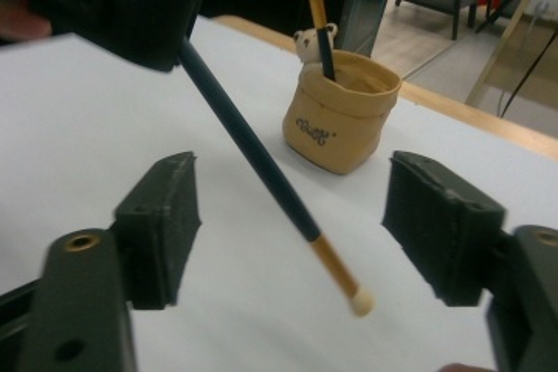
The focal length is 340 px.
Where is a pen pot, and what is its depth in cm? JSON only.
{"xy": [338, 110], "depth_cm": 24.8}
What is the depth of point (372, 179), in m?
0.288
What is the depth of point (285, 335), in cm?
18.3
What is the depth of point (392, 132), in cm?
34.7
